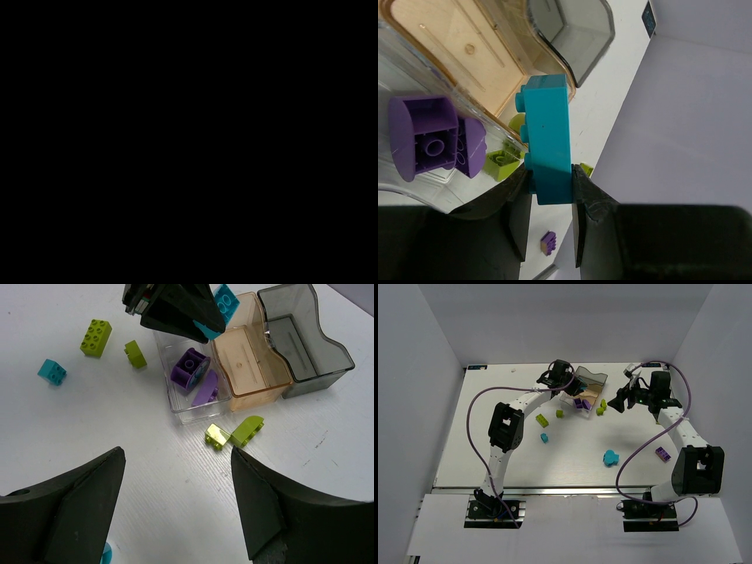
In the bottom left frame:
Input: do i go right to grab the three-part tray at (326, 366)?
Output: Yes
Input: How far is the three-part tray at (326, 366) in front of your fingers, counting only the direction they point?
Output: 21.0cm
